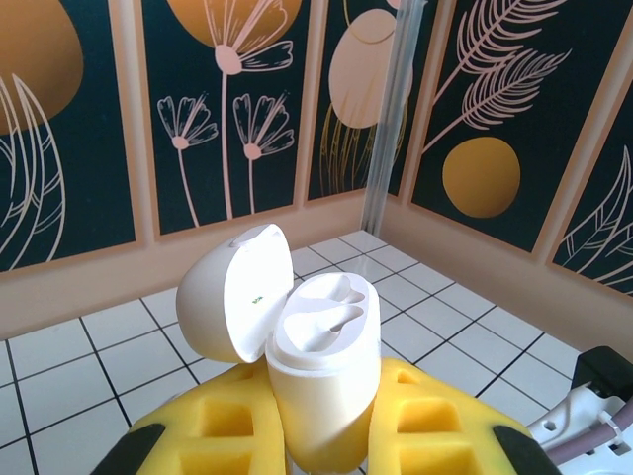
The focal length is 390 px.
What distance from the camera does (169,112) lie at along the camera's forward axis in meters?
0.625

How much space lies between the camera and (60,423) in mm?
485

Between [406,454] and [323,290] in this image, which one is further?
[323,290]

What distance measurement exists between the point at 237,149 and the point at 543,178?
59.6 centimetres

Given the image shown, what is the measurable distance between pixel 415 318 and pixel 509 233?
0.289 m

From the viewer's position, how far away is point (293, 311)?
3.20 inches

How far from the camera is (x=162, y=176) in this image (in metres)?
0.663

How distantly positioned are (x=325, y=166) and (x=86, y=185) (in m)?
0.503

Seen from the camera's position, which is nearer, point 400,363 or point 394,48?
point 400,363

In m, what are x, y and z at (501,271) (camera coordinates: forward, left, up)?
(0.862, -0.415, -0.071)

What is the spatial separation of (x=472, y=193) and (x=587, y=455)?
29.51 inches

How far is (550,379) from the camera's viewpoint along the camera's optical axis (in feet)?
2.114

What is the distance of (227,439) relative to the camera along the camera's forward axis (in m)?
0.061

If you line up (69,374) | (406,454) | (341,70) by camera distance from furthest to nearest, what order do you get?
(341,70)
(69,374)
(406,454)

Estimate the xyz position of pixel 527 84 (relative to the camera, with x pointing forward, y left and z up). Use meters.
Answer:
(0.742, -0.408, 0.297)

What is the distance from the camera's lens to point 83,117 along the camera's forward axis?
0.549 m

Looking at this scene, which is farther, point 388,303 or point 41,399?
point 388,303

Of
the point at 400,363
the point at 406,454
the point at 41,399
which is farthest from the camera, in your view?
the point at 41,399

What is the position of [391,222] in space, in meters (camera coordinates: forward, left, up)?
(1.065, -0.208, 0.048)

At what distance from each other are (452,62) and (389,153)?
25.3 centimetres

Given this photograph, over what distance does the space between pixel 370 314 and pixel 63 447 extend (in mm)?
540

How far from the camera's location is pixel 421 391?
0.074 metres

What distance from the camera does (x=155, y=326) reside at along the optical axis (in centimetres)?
65.6
